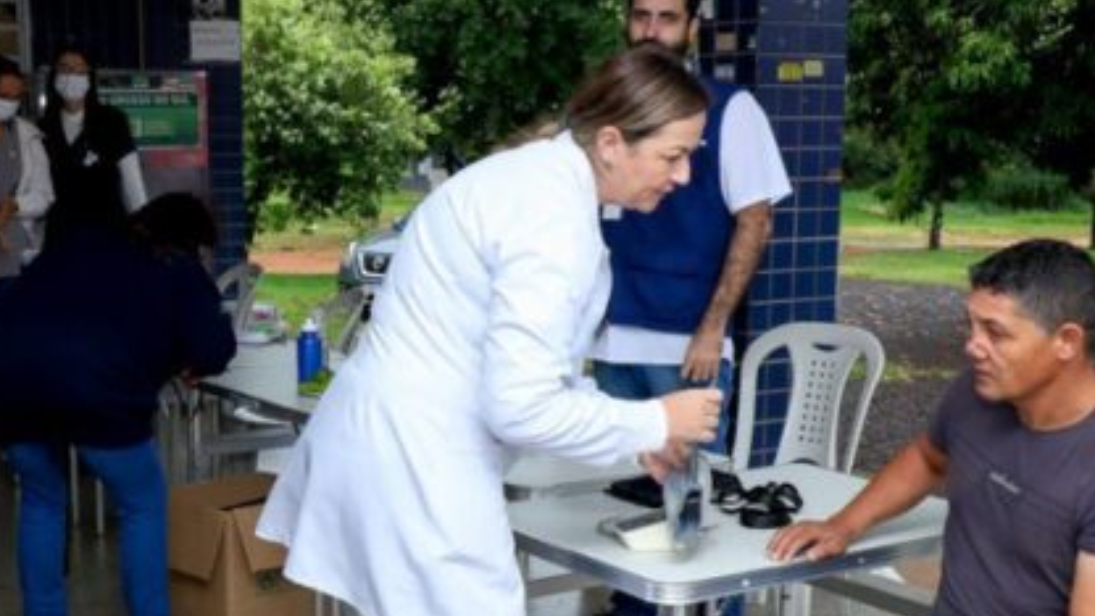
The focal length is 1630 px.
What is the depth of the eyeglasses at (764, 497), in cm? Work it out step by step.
Opposite edges: (713, 493), (804, 506)
Physical size ≈ 17.2 cm
Apparent size = √((804 − 713)² + (506 − 493)²) = 92 px
Distance from the camera = focal length × physical size / apparent size = 1630 × 17.2 / 92 = 304.7 cm
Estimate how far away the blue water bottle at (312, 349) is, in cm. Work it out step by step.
Opposite edges: (309, 316), (311, 381)
Physical size ≈ 18.6 cm
Apparent size = √((311 − 309)² + (381 − 316)²) = 65 px
Distance from the camera = focal length × physical size / apparent size = 1630 × 18.6 / 65 = 466.4 cm
